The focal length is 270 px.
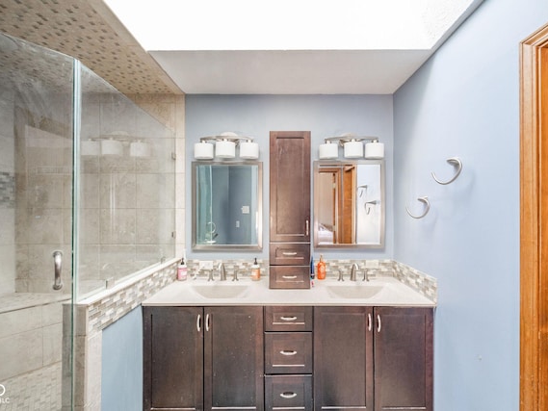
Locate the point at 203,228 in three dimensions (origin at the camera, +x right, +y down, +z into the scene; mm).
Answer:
(-583, 192, 2229)

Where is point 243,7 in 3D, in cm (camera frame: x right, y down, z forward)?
(-18, -114, 155)

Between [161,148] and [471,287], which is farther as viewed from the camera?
[161,148]

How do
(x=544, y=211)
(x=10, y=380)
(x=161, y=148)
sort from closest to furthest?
(x=544, y=211) < (x=10, y=380) < (x=161, y=148)

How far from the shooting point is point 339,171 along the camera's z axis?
222cm

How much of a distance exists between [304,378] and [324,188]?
1352mm

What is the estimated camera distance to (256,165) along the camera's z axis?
2220 millimetres

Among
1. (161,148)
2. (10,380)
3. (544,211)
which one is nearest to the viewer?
(544,211)

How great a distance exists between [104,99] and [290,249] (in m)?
1.48

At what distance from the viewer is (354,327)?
5.44 ft

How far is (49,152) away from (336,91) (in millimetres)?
1936

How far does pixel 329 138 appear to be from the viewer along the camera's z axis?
2.17 m

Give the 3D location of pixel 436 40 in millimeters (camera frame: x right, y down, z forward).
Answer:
(915, -926, 1518)

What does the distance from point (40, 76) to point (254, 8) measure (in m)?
1.19

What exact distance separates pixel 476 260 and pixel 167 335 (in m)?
1.75

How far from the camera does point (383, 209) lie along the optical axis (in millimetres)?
2217

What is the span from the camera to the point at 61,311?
1268 millimetres

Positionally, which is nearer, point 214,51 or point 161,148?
point 214,51

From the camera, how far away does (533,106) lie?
0.99 m

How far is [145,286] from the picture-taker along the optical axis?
172 centimetres

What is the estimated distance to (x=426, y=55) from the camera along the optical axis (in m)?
1.65

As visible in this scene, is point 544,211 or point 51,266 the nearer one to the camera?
point 544,211

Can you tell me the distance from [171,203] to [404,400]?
2.10 metres
